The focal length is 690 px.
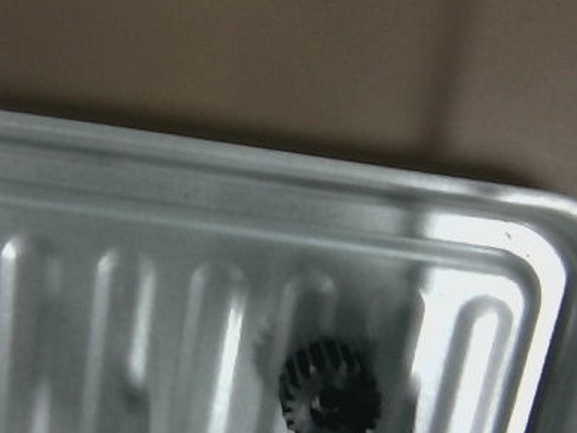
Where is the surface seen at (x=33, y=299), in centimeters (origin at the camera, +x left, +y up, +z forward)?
(5.6, -1.8, 14.9)

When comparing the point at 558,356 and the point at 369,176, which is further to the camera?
the point at 558,356

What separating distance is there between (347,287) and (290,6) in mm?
61

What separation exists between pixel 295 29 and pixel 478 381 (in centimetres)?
9.0

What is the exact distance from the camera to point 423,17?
0.479 feet

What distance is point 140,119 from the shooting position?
14.5cm

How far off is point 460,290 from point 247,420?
0.187 ft

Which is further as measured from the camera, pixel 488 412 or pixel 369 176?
pixel 488 412

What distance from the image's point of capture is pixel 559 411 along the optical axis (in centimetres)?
16.3

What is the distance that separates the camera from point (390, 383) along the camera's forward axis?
0.161 meters

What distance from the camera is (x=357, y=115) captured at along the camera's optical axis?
0.489ft

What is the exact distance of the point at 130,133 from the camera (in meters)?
0.137

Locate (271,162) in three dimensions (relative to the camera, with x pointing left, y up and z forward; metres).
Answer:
(0.004, 0.011, 0.141)

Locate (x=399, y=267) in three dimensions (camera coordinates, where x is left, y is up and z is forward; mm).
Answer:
(-25, -11, 155)

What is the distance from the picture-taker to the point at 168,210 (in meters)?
0.147

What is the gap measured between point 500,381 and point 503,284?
24 mm

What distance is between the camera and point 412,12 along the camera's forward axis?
5.73 inches

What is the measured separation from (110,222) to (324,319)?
5.2cm

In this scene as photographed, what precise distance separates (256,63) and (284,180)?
0.99 inches

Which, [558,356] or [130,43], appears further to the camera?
[558,356]

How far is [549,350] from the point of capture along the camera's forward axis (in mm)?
163
